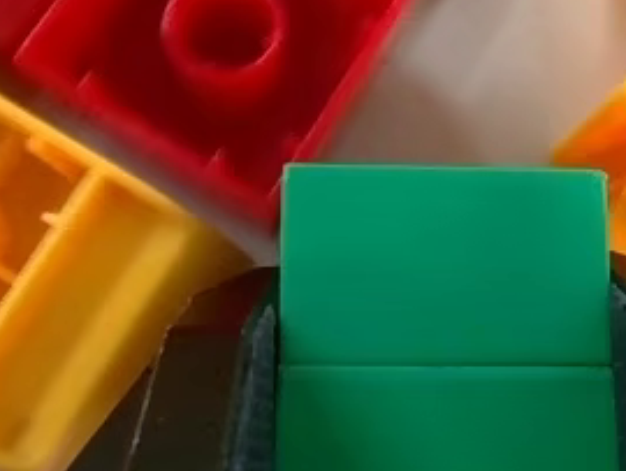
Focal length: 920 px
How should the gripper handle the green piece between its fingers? Hold it by its flat sides with a steady, moderate squeeze so it doesn't slip.
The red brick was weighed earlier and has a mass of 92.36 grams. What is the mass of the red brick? 92.36 grams
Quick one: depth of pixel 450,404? about 3.3 inches
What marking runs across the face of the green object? A thin straight horizontal line
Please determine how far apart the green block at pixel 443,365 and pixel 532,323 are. about 0.4 inches
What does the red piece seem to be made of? Hard, shiny plastic
